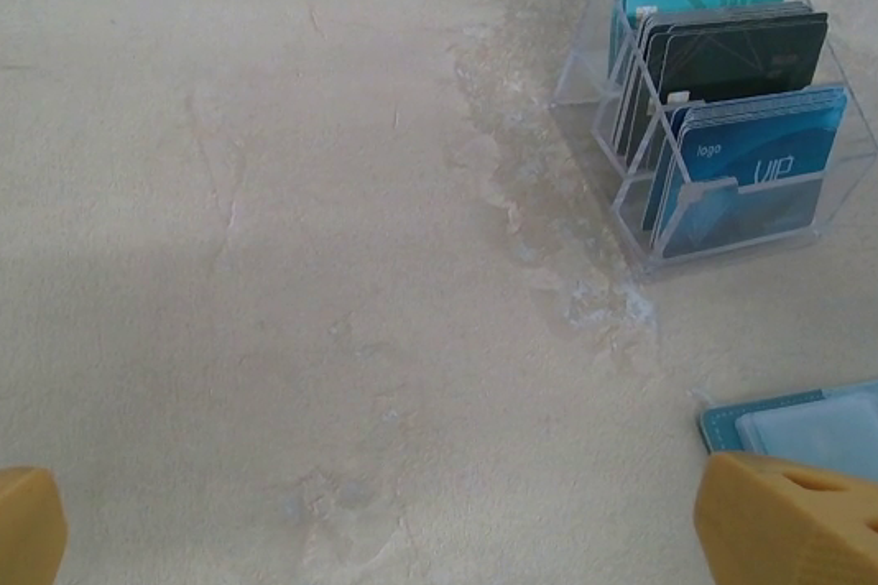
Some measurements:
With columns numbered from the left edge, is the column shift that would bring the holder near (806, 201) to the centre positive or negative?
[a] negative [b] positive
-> a
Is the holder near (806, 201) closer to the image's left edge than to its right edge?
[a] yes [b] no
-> b
